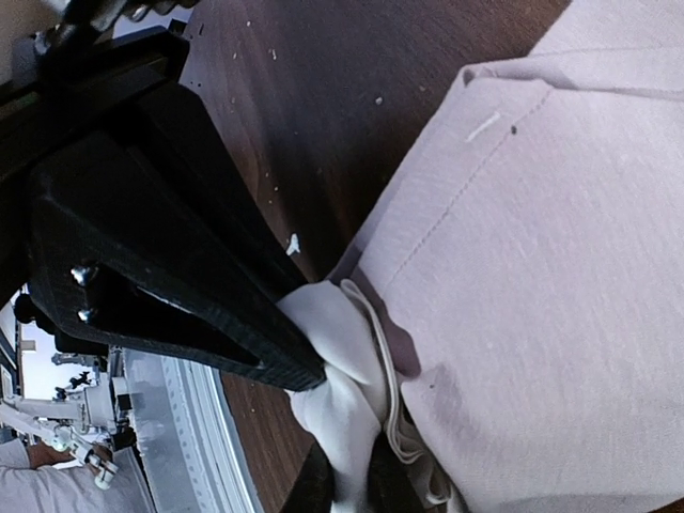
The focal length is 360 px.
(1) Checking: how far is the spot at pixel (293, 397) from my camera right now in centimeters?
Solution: 10.1 centimeters.
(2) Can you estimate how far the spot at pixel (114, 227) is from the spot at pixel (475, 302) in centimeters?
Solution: 7.3 centimeters.
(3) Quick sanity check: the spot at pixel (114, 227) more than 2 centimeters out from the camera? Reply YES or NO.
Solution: YES.
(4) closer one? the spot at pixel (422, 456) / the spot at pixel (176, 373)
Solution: The spot at pixel (422, 456).
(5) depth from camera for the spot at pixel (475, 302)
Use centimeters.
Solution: 7.3 centimeters.
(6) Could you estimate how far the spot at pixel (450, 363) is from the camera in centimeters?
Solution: 7.7 centimeters.
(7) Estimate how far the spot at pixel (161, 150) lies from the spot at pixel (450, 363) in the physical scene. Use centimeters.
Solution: 8.3 centimeters.
